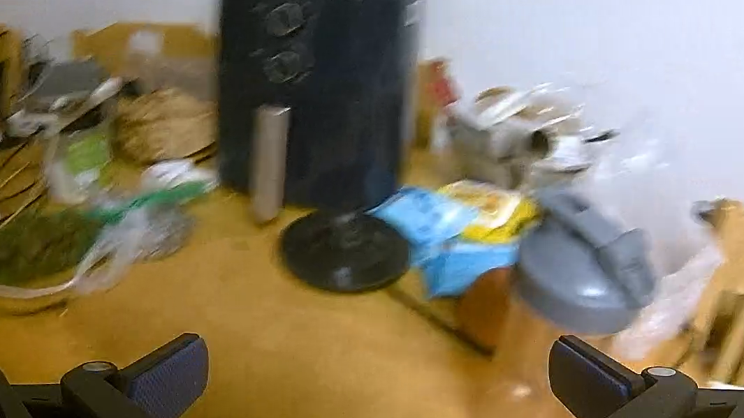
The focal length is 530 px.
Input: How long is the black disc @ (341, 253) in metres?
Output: 0.141
